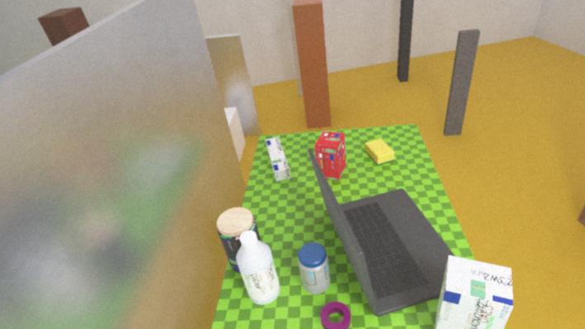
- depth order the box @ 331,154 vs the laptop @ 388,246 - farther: the box
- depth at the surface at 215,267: 1.046 m
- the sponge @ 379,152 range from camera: 1.051 m
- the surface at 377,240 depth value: 0.807 m
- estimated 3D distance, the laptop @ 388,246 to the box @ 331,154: 0.308 m
